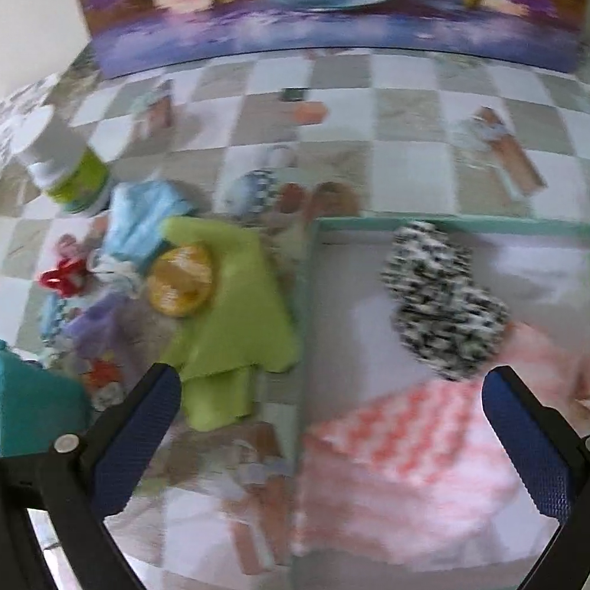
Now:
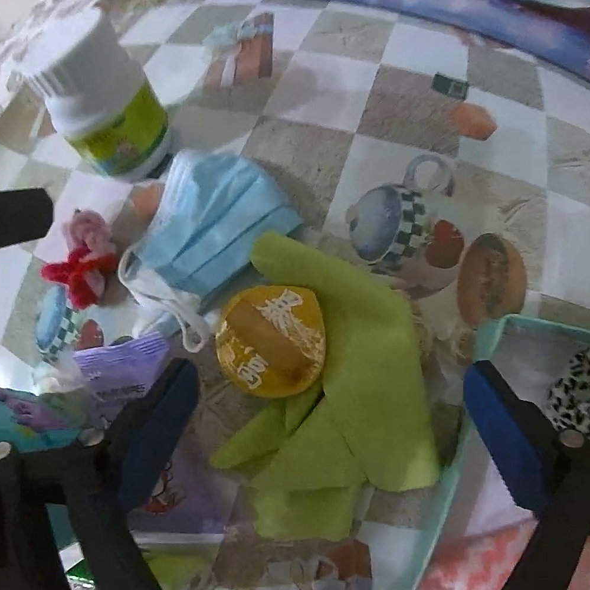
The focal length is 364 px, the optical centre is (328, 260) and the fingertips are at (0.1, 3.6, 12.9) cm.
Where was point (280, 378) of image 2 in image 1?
[185, 298]
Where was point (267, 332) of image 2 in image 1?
[175, 273]
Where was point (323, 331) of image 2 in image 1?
[209, 264]
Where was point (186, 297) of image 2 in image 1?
[127, 264]
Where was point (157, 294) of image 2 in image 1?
[111, 269]
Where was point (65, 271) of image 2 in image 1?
[55, 277]
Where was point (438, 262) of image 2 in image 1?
[287, 210]
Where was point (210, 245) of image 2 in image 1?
[140, 234]
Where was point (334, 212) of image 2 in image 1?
[217, 198]
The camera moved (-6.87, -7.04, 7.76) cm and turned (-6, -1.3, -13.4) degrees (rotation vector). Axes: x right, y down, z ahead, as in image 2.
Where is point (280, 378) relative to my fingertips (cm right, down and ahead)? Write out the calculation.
In image 1: (185, 298)
Lens distortion: small
Corrected for the turn = (185, 298) rotated by (6, 1.3, 13.4) degrees = (194, 227)
Parallax in y = 227 - 378 = -151 px
Pixels from centre = 227 - 260 = -33 px
Depth = (focal length * move down - pixels from centre * move ahead) / parallax = (364 * (-7.04) - (-33) * 7.76) / (-151) = (-2562.56 - (-256.08)) / (-151) = -2306.48 / (-151) = 15.3 cm
Right of the camera ~ -2.1 cm
Down from the camera ~ 5.2 cm
Offset = (right, down, depth) - fingertips = (-2.1, 5.2, 15.3) - (0.1, 3.6, 12.9) = (-2.2, 1.6, 2.4) cm
Between the fingers? no
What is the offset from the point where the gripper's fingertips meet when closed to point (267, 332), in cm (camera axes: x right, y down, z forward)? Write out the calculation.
In image 1: (175, 273)
Lens distortion: small
Corrected for the turn = (175, 273) rotated by (6, 1.3, 13.4) degrees = (189, 200)
Parallax in y = 200 - 332 = -132 px
Pixels from centre = 200 - 260 = -60 px
Depth = (focal length * move down - pixels from centre * move ahead) / parallax = (364 * (-7.04) - (-60) * 7.76) / (-132) = (-2562.56 - (-465.6)) / (-132) = -2096.96 / (-132) = 15.9 cm
Right of the camera = (x - centre x) * depth / focal length = (267 - 328) * 15.9 / 364 = -2.7 cm
Down from the camera = (y - centre y) * depth / focal length = (332 - 260) * 15.9 / 364 = 3.1 cm
Offset = (right, down, depth) - fingertips = (-2.7, 3.1, 15.9) - (0.1, 3.6, 12.9) = (-2.8, -0.5, 3.0) cm
Between the fingers? no
